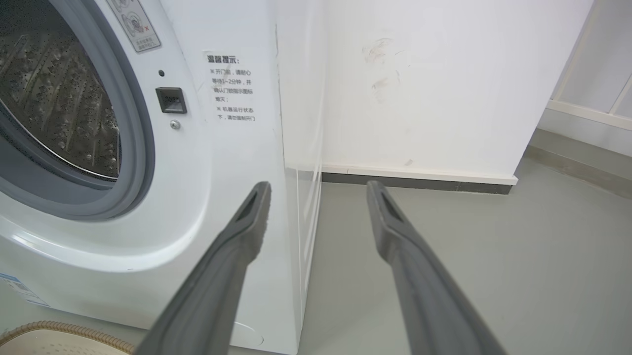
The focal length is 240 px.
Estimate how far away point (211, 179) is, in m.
0.23
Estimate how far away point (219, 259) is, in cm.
7.0
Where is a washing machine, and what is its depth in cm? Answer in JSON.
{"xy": [163, 90], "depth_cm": 20.5}
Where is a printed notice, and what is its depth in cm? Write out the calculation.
Position in the image: (229, 74)
Edge pixels: (227, 53), (235, 120)
Apparent span = √((235 - 227)² + (120 - 53)²) = 67 px
True span ≈ 4.8 cm
Distance = focal length × true span / apparent span = 240 × 4.8 / 67 = 17.2 cm
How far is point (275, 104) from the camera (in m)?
0.18
